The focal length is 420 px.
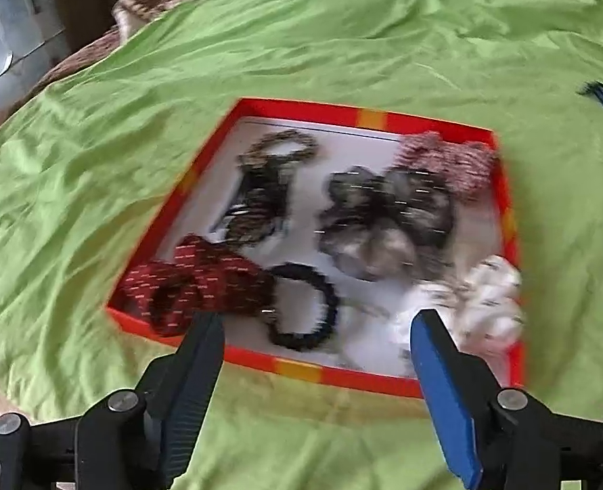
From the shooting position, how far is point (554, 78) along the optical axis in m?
0.476

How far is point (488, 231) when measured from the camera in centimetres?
31.4

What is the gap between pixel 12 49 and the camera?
2.567 ft

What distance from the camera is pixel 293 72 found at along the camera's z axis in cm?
50.4

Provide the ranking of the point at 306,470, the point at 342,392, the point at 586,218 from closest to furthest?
the point at 306,470 < the point at 342,392 < the point at 586,218

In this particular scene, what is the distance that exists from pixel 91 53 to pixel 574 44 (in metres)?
0.839

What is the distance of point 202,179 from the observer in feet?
1.201

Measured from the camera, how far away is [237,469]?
0.207 meters

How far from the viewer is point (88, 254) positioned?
30.8cm

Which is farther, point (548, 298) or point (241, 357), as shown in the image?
point (548, 298)

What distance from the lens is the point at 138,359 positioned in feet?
0.848

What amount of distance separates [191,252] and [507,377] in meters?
0.222

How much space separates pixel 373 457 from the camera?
207 mm

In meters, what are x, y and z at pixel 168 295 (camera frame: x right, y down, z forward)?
(-0.081, 0.032, 0.244)

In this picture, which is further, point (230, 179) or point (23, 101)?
point (23, 101)

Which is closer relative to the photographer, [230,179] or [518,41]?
[230,179]

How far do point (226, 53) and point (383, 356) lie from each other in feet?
1.587

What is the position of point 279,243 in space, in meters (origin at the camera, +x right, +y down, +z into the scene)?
(-0.017, -0.001, 0.318)

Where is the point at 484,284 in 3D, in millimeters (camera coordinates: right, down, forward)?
(115, 27, 245)

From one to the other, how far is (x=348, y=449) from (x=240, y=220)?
0.551 ft

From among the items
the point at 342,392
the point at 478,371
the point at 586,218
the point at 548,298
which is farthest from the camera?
the point at 586,218

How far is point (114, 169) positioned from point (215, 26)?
0.342m

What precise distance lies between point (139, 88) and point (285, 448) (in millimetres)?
446
